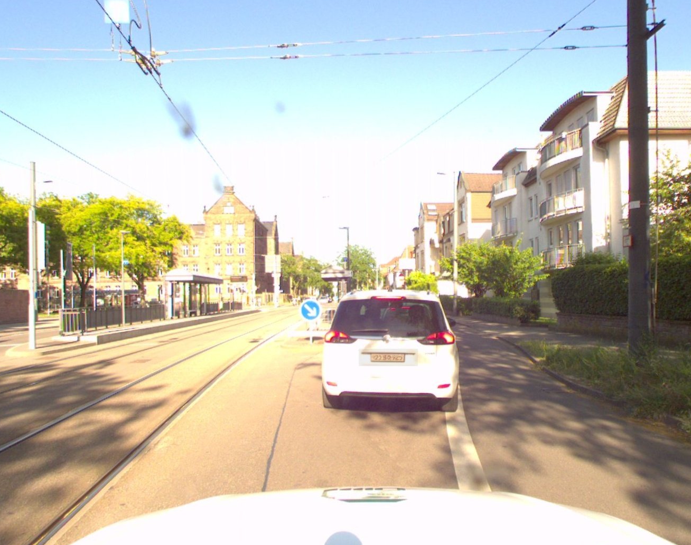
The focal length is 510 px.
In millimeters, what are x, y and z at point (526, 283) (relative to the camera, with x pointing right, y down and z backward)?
(10122, 653, -28160)

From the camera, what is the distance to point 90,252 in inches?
2082

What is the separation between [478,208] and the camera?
49710 mm

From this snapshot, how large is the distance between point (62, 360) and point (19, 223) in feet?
170

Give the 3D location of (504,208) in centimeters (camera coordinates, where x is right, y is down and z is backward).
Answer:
(1192, -468, -3803)

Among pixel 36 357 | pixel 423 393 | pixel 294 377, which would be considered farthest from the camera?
pixel 36 357

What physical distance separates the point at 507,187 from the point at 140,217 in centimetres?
4106

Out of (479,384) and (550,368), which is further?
(550,368)

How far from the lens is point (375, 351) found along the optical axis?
253 inches

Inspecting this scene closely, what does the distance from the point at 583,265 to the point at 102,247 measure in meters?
50.6

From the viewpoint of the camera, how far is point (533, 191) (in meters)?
33.3

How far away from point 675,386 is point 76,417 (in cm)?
733

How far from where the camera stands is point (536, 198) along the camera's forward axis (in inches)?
1307

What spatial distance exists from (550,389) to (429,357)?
11.0 feet

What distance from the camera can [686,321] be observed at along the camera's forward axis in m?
11.8

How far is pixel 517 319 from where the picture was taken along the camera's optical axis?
23142 millimetres

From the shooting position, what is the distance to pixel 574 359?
9.98 metres

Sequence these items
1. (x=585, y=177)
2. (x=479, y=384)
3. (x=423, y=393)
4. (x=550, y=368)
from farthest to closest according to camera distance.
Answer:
(x=585, y=177) → (x=550, y=368) → (x=479, y=384) → (x=423, y=393)

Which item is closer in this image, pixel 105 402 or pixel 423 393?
pixel 423 393

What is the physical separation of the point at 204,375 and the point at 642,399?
7527 mm

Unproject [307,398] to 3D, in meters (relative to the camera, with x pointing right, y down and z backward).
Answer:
(-0.56, 1.87, -7.62)

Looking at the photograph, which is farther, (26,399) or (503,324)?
(503,324)

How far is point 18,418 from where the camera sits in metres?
6.72
